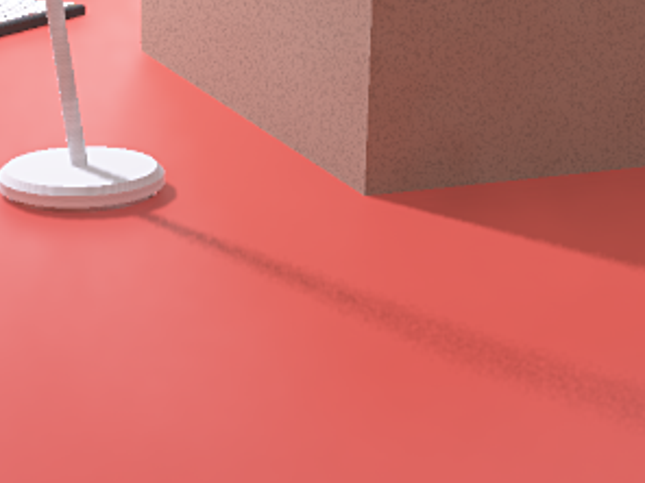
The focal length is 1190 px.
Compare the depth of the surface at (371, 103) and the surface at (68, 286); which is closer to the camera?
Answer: Between the surface at (371, 103) and the surface at (68, 286), the one that comes first in depth is the surface at (68, 286).
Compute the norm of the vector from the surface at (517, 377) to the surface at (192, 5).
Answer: The vector from the surface at (517, 377) to the surface at (192, 5) has a length of 707 mm.
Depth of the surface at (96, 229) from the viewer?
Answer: Seen from the camera, the surface at (96, 229) lies at a depth of 774 mm.
